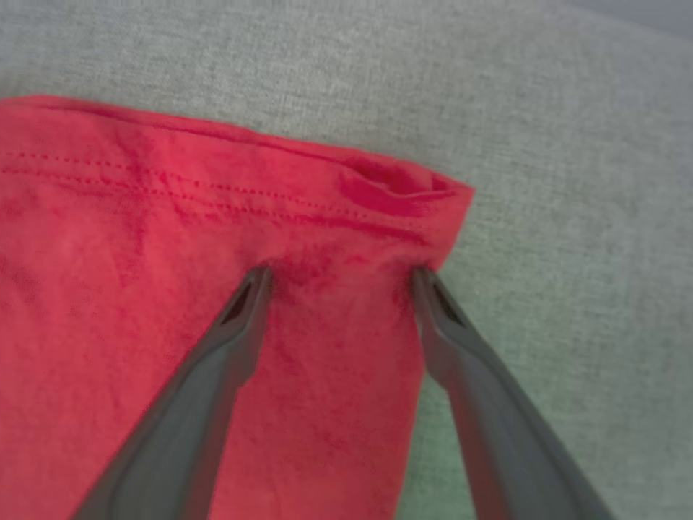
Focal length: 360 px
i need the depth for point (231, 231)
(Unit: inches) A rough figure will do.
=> 4 in
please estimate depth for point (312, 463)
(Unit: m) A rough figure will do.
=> 0.10 m
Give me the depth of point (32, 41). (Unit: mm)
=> 111 mm
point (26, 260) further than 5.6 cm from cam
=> yep
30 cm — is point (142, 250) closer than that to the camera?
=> yep
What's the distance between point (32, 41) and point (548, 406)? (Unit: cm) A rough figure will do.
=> 21 cm
